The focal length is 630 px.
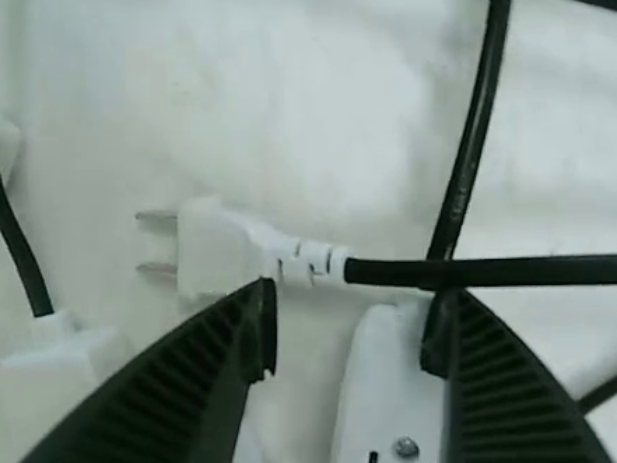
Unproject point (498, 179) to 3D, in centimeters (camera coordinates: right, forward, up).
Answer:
(4.0, 13.1, 1.1)

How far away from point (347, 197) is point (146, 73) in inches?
2.12

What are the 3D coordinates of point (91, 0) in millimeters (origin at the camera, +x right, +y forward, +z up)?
(-49, 144, 52)

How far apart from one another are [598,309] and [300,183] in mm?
69

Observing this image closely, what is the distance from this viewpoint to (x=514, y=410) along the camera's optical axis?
3.65 inches

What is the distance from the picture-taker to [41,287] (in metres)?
0.150

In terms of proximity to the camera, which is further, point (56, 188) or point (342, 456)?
point (56, 188)

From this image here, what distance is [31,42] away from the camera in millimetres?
149

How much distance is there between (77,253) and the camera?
6.22 inches

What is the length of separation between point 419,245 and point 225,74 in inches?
2.24

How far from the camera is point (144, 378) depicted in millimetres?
101

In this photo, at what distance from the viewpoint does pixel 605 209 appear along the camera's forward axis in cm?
12.7

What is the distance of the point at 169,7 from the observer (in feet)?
0.458

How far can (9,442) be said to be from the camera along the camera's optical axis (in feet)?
0.575

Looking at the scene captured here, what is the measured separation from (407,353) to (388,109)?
51 mm

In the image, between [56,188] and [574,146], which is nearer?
[574,146]

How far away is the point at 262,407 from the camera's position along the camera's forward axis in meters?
0.155

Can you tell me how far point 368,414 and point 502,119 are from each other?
6.6 centimetres

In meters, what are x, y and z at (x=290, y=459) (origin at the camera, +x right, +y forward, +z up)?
(-0.004, 0.156, -0.056)

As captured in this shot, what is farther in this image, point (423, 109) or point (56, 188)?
point (56, 188)

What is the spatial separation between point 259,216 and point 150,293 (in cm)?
3.5
